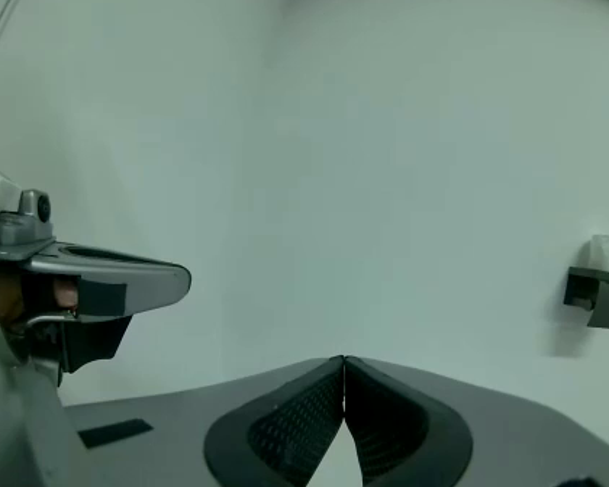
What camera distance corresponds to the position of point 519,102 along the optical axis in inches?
14.64

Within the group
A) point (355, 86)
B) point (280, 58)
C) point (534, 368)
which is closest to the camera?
point (534, 368)

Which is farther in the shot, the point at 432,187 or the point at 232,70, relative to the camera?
the point at 232,70

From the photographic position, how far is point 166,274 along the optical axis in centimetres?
13.1

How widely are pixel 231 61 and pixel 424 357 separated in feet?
3.715

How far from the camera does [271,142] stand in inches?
28.98

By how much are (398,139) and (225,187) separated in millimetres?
583

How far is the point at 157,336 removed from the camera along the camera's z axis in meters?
0.581

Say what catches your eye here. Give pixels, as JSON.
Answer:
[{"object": "paper holder", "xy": [602, 294]}]

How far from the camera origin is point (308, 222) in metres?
0.659

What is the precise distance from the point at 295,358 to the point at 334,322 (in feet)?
0.649

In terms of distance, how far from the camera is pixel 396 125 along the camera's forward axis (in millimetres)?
544

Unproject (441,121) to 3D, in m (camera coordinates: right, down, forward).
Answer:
(0.361, -0.347, 0.485)

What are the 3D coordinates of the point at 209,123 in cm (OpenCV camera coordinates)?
(-31.6, -38.2, 65.9)

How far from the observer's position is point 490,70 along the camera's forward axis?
406 millimetres

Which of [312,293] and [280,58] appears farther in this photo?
[280,58]

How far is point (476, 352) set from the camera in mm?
422

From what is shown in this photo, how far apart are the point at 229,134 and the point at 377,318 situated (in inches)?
30.44
